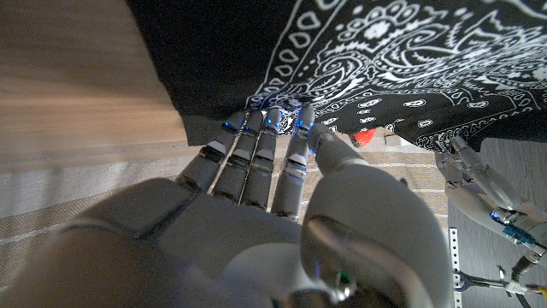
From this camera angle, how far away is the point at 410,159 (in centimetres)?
91.0

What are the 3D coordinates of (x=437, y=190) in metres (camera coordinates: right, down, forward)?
(0.791, 0.136, 0.939)

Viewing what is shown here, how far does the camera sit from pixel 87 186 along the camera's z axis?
1.792ft

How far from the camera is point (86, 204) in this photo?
54.5 centimetres

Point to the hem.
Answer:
[395,125]

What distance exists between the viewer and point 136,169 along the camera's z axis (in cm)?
58.2

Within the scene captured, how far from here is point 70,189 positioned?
0.54m

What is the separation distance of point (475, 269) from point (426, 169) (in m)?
0.92

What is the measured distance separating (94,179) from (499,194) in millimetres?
927

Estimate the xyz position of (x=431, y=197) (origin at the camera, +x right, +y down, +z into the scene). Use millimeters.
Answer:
(756, 166, 932)

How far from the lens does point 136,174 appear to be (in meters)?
0.58

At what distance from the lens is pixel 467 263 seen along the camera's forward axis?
125.5cm

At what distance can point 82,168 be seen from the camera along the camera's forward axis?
543 millimetres
